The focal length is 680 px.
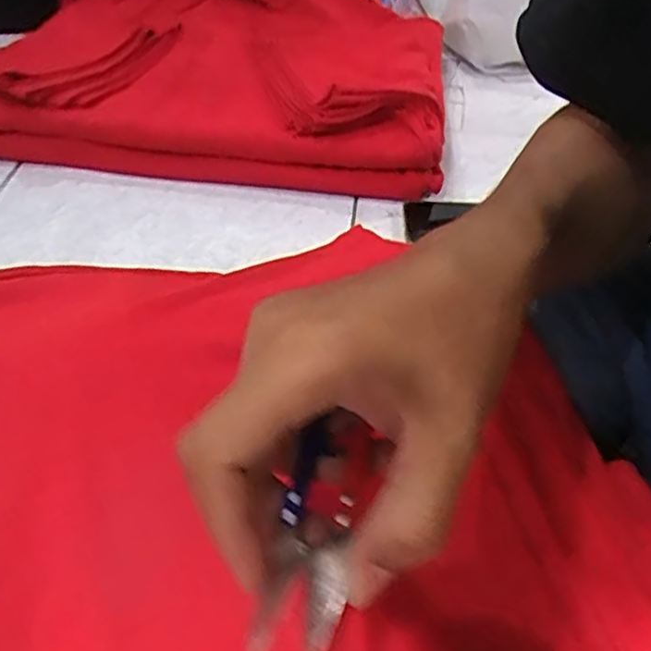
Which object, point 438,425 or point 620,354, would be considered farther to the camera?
point 620,354

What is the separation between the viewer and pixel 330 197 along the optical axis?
2.535 feet

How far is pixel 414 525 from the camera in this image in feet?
0.66

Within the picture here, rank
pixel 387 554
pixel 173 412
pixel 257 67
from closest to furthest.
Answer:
pixel 387 554, pixel 173 412, pixel 257 67

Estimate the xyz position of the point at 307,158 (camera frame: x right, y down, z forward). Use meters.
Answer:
(-0.020, -0.190, 0.770)

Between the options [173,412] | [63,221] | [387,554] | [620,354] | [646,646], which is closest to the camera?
[387,554]

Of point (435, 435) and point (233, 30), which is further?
point (233, 30)

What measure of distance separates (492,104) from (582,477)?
79.8cm

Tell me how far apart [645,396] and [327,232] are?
45.2 cm

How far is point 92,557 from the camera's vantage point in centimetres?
29.5

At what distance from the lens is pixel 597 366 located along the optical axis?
0.38 meters

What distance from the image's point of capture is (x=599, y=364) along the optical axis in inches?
15.07

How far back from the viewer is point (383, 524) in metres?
0.20

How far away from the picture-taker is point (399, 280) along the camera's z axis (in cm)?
23.0

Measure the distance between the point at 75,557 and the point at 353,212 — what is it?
533 millimetres

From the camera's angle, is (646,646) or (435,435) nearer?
(435,435)

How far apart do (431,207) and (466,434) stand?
1.928ft

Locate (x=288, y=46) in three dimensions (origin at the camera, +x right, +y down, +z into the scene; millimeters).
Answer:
(-49, -377, 907)

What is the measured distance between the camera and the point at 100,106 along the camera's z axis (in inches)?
31.29

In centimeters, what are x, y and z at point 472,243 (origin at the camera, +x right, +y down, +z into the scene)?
(5.4, -3.0, 24.9)

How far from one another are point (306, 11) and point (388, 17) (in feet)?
0.39

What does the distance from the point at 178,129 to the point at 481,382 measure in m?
0.70

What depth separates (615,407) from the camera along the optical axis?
1.223 feet
